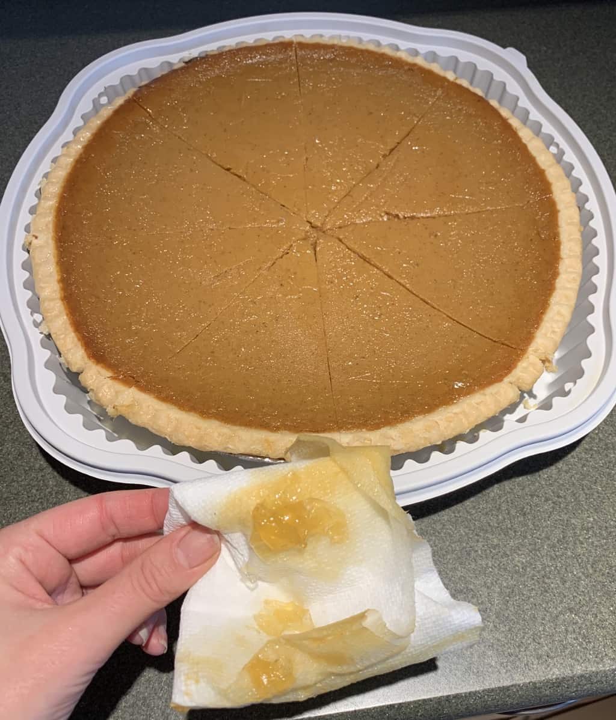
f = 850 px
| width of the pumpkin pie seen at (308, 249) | 30.6 centimeters |
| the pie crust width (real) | 27.0 centimeters |
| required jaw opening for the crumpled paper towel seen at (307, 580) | 10.7 centimeters |
